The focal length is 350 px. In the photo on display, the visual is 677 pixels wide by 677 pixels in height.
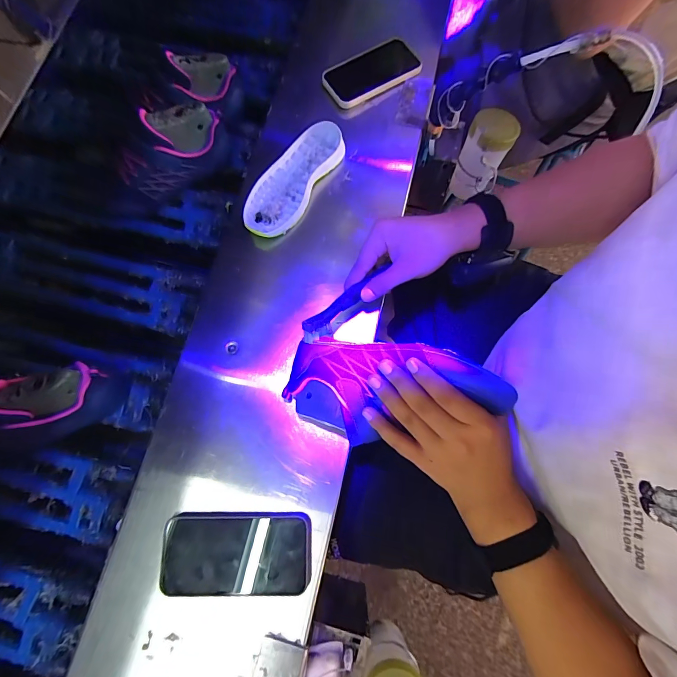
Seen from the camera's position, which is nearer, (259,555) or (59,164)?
(259,555)

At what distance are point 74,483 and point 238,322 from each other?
0.987ft

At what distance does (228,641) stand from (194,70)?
0.763 m

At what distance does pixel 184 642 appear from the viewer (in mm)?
383

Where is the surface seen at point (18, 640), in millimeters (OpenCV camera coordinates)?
(-381, 361, 419)

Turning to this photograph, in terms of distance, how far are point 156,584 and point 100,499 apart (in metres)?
0.133

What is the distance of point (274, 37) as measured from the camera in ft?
2.183

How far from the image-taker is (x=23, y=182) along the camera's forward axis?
59.0cm

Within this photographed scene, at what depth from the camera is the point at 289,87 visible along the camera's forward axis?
60.2 cm

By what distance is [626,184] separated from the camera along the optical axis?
35.7 centimetres

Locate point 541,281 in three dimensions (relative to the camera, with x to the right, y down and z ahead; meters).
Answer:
(0.337, -0.094, 0.584)

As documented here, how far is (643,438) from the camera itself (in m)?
0.228

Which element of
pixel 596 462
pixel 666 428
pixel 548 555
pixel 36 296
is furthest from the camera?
pixel 36 296

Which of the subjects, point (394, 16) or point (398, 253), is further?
point (394, 16)

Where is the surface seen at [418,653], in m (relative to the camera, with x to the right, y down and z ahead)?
(0.232, 0.915, 1.020)

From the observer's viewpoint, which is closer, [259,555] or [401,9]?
[259,555]

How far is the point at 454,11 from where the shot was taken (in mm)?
826

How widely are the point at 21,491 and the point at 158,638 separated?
0.879 feet

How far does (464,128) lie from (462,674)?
1399 mm

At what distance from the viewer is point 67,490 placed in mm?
463

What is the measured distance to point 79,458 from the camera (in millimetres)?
478

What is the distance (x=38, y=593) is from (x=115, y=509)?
0.124 m

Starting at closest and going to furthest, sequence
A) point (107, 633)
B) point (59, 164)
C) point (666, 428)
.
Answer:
1. point (666, 428)
2. point (107, 633)
3. point (59, 164)
